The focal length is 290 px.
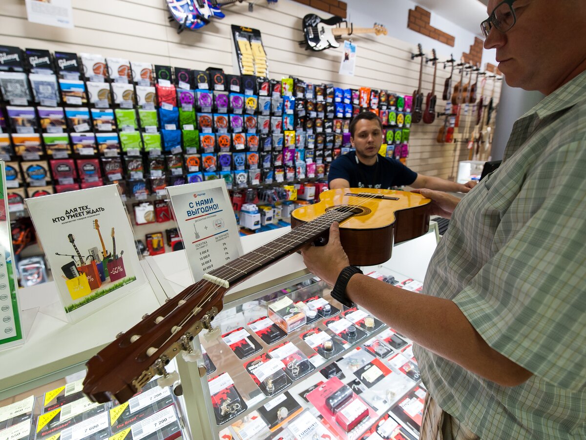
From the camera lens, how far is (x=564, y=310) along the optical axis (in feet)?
1.33

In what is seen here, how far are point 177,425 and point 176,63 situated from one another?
9.55ft

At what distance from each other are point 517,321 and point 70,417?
1.38 m

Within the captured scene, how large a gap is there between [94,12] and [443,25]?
232 inches

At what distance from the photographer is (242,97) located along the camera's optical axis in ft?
9.32

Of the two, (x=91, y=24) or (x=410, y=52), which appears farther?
(x=410, y=52)

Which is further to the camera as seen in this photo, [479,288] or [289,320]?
[289,320]

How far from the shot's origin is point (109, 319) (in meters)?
0.73

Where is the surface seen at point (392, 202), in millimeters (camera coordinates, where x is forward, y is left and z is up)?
(1307, -457, 79)

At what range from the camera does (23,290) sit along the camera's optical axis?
91 cm

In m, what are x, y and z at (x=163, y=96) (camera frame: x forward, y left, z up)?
(2.47, 1.12, 1.07)

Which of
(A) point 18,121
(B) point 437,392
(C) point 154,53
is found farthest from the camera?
(C) point 154,53

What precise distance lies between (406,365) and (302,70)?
3.44m

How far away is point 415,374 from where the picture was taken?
164cm

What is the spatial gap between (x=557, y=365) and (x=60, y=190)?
2894 mm

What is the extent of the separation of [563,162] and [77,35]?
3.15m

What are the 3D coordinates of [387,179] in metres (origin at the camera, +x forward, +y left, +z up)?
(2.74, -0.91, 0.39)

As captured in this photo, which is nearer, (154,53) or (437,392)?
(437,392)

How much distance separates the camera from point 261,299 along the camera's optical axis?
1604 millimetres

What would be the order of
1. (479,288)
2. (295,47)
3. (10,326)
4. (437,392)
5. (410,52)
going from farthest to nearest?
(410,52)
(295,47)
(437,392)
(10,326)
(479,288)

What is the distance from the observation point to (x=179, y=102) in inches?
101

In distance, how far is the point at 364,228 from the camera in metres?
0.97

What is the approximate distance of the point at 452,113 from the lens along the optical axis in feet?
18.8
